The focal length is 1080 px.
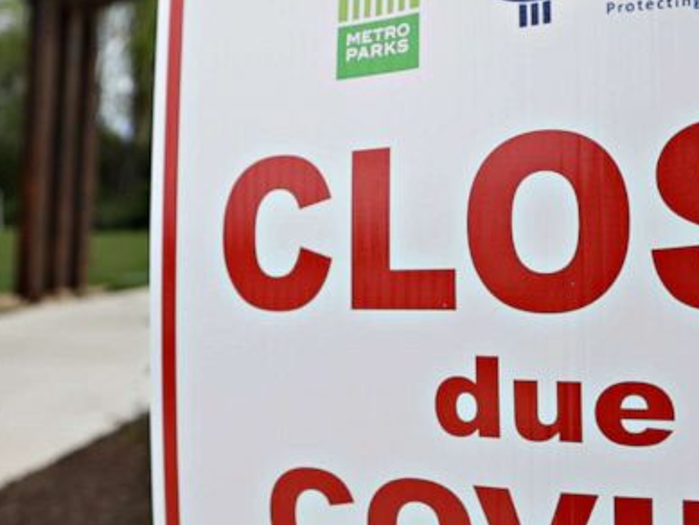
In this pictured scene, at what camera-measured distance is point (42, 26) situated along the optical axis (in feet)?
32.2

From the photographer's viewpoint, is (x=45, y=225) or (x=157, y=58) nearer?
(x=157, y=58)

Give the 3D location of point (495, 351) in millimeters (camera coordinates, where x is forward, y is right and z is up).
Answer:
(995, 136, -83)

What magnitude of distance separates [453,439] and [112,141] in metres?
48.4

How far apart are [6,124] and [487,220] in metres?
55.1

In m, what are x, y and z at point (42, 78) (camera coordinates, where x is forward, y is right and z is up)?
(9.94, -2.69, 1.61)

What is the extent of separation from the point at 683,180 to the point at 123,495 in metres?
3.32

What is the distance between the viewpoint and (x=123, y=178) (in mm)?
47169

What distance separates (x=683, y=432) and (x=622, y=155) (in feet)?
0.83

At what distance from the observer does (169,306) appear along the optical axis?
1.18 metres

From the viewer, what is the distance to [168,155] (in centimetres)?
121

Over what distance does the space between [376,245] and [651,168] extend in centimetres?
27

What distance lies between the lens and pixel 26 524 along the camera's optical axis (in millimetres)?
3793

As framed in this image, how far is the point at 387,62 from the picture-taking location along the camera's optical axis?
1065 mm

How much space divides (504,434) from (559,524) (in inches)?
3.8

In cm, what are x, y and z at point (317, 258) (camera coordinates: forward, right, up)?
(109, -3, 0)

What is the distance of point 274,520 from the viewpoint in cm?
111

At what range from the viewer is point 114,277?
14.2m

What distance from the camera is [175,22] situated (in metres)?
1.23
